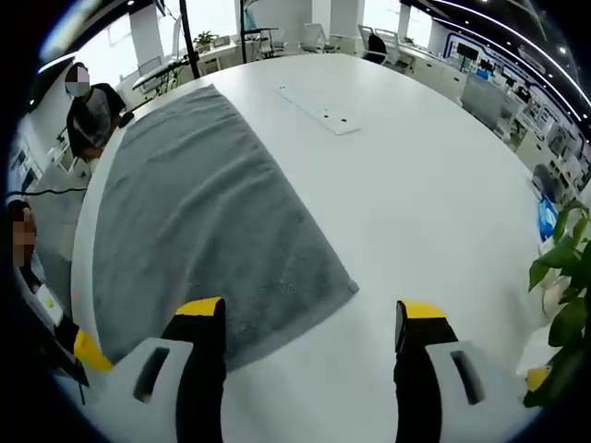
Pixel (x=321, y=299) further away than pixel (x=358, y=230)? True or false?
false
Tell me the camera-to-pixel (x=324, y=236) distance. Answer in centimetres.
18.7
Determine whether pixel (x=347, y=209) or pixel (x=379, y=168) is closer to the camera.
pixel (x=347, y=209)
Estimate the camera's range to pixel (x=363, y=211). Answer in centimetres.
20.4
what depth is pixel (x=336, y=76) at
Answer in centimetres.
48.5
